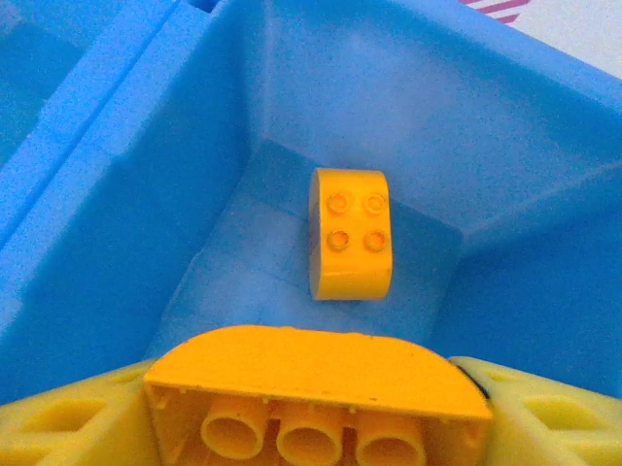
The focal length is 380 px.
**Which is nearer to us in this shot, point [17, 389] or the orange brick at [311, 368]?
A) the orange brick at [311, 368] B) point [17, 389]**
A

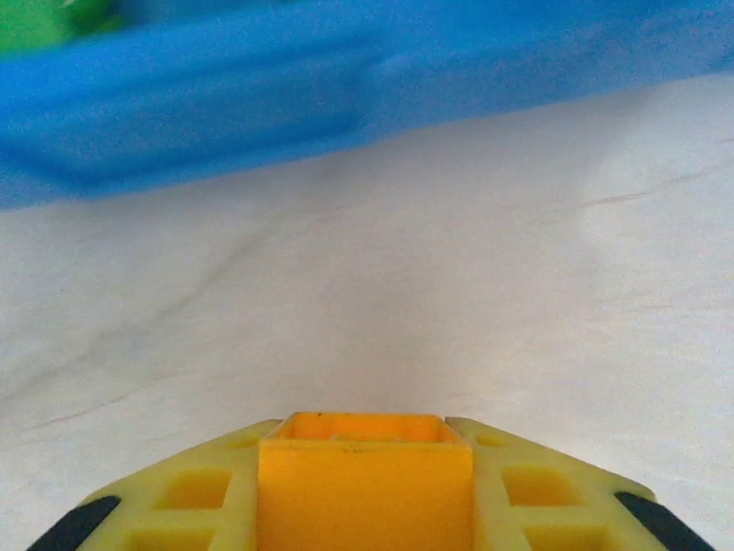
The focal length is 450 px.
**Which is nearer to us in this shot, the table at [482, 286] or the orange brick at [365, 465]?
A) the table B) the orange brick**
B

